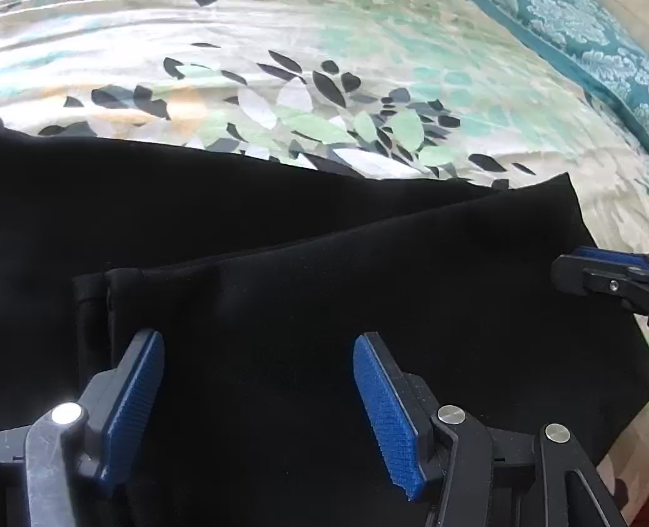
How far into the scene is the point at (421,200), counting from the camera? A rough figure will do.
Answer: 192 millimetres
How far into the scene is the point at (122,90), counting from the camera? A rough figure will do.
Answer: 207 millimetres
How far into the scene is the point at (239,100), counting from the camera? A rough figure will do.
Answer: 231 millimetres
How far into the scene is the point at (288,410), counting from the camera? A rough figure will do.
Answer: 123 millimetres
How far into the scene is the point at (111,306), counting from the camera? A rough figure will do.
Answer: 112 millimetres
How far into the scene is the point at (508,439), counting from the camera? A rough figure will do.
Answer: 76 millimetres
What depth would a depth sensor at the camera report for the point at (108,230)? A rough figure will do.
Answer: 130 millimetres
